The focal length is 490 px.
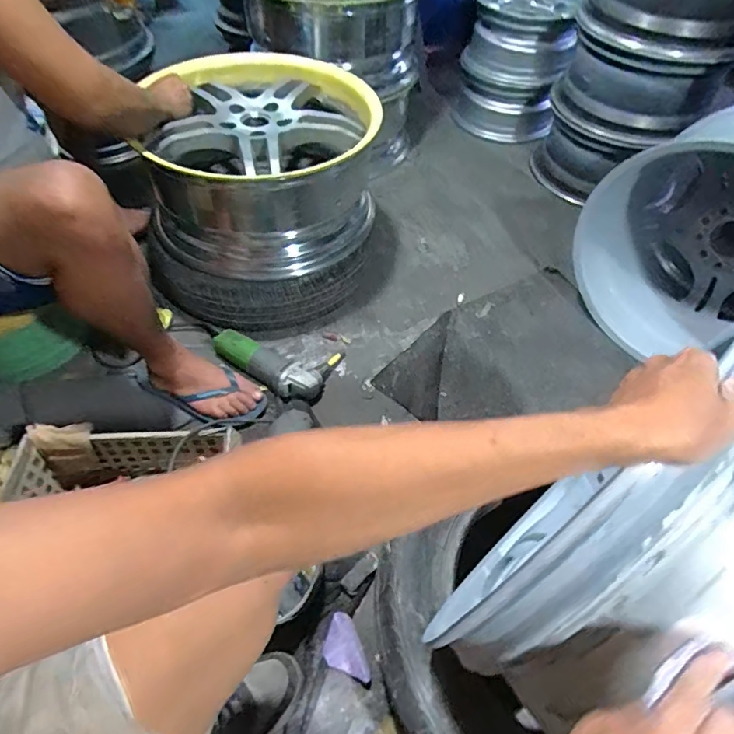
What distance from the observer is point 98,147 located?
3.473 ft

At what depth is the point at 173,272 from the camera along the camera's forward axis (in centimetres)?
105.4

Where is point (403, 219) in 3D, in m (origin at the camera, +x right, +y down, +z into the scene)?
(0.101, -0.404, 1.333)

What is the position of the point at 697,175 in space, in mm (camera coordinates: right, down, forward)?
(612, -355, 901)

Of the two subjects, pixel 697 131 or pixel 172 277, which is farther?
pixel 172 277

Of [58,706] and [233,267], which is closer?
[58,706]

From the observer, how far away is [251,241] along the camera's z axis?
0.958 m

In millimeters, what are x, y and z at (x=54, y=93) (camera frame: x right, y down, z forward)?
(-528, -461, 820)

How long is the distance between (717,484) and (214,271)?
909 mm

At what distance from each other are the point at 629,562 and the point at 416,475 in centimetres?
17.5

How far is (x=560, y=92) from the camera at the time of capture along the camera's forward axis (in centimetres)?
138.1

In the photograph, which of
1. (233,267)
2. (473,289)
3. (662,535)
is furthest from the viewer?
(473,289)

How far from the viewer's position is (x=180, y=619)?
14.86 inches

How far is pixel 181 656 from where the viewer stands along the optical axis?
382 millimetres

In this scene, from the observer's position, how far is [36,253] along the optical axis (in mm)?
626

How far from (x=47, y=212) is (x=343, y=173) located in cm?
49.3

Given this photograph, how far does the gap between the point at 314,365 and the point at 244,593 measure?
66.5 cm

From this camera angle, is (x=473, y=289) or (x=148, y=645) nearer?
(x=148, y=645)

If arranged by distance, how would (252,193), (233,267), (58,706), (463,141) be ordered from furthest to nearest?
(463,141) > (233,267) > (252,193) > (58,706)

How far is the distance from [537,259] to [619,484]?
1025 mm

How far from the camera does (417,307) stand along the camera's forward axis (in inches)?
44.91

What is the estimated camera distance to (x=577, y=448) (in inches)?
11.22

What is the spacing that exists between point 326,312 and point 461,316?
30.6 centimetres
